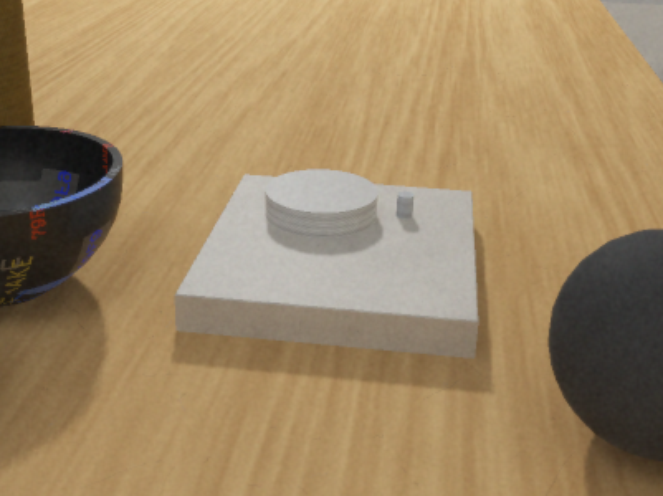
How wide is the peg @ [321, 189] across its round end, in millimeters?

47

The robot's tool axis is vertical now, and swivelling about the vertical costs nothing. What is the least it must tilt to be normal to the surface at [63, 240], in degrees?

77

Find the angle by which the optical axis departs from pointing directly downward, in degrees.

64

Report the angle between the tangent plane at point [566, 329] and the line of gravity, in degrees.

13

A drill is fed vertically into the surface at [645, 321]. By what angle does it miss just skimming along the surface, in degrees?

38

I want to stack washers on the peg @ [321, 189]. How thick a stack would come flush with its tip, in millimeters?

11

